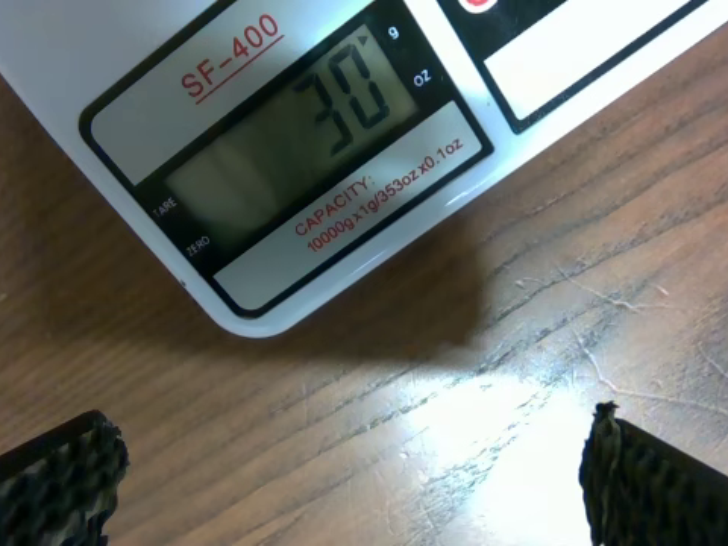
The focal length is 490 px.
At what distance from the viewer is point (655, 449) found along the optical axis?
8.0cm

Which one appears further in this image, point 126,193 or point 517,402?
point 517,402

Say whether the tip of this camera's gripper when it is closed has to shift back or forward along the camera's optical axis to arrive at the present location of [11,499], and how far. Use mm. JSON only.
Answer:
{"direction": "back", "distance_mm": 27}

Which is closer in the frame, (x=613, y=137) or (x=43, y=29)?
(x=43, y=29)

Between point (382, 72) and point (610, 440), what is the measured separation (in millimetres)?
84

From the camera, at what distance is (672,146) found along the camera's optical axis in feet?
0.400

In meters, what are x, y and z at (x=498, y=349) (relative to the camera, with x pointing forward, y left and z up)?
(0.131, -0.036, -0.020)

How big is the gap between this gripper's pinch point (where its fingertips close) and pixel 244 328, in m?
0.037

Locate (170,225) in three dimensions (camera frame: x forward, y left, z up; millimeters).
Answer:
(104, 41, 10)

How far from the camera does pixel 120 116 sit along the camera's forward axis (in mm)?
97

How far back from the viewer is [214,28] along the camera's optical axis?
0.310ft

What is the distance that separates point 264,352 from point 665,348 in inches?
4.21

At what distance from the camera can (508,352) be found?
0.132 meters

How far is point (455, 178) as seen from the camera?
0.107 metres

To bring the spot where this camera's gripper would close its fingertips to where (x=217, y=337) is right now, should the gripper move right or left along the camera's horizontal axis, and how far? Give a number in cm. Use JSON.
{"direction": "left", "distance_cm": 3.6}

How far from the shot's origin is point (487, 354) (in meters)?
0.132

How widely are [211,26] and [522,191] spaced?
0.262ft

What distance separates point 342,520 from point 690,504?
96mm

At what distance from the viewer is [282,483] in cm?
13.8

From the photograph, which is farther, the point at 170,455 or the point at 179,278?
the point at 170,455

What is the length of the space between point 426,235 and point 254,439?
73 millimetres

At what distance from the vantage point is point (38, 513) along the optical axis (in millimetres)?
76

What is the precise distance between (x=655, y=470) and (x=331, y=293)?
0.069 meters

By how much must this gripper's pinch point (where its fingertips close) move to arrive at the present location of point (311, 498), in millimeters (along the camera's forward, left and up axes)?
(44, 13, -30)

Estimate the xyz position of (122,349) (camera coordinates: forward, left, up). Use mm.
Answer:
(130, 65, -20)
